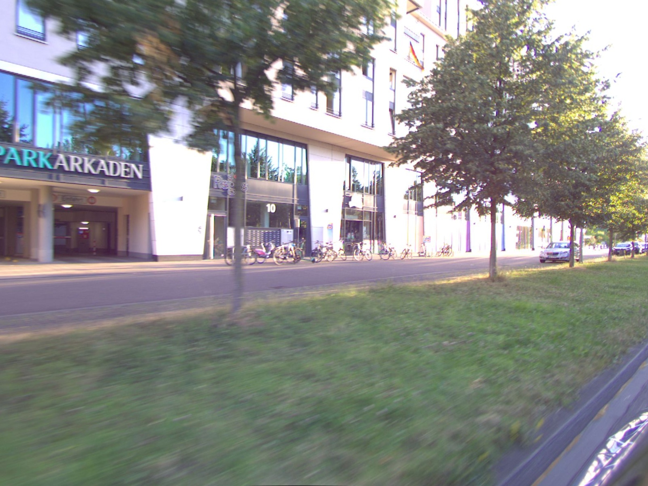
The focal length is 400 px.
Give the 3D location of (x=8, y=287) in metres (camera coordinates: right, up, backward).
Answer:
(-7.68, -1.05, -9.35)

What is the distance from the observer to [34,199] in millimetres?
17555

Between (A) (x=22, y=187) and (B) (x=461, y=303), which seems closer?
(B) (x=461, y=303)

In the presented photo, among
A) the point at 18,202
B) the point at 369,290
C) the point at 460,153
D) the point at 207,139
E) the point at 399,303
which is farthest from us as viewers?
the point at 18,202

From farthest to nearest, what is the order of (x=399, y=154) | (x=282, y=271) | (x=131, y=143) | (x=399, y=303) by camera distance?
(x=282, y=271) > (x=399, y=154) > (x=399, y=303) > (x=131, y=143)

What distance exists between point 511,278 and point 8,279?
1486cm

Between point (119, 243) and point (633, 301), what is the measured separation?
74.0 ft

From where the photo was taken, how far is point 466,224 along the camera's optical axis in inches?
1661

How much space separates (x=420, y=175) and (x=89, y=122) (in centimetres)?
975

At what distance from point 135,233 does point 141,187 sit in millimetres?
3870

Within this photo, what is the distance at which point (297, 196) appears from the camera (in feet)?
81.2

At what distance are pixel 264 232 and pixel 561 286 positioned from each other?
49.1ft

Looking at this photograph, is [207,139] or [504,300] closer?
[207,139]

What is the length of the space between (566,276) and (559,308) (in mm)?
8652

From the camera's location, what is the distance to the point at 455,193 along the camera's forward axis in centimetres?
1264

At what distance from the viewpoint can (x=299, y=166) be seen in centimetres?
2522

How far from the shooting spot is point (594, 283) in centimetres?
1374

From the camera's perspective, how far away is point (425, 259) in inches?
985

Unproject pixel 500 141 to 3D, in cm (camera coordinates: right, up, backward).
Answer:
(504, 279, -1183)

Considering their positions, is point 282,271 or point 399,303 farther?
point 282,271

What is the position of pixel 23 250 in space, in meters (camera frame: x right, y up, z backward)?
(-14.67, -0.35, -18.77)

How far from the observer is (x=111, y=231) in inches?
1104

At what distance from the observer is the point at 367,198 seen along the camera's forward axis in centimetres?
3005
